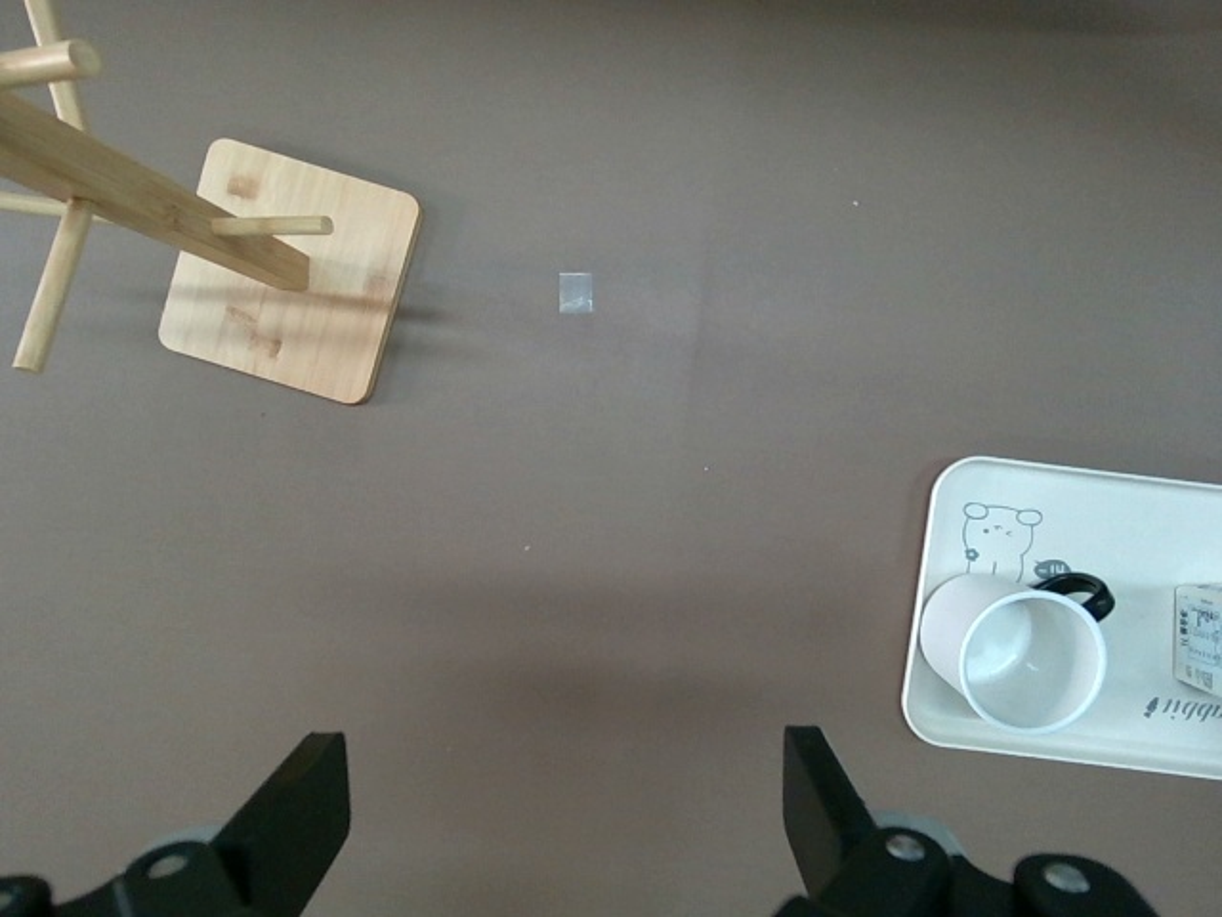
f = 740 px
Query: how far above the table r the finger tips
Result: The drop is 38.9 centimetres.
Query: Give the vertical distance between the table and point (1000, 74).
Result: Its height is 0.0 centimetres.
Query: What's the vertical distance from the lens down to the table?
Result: The camera is at 55.0 centimetres.
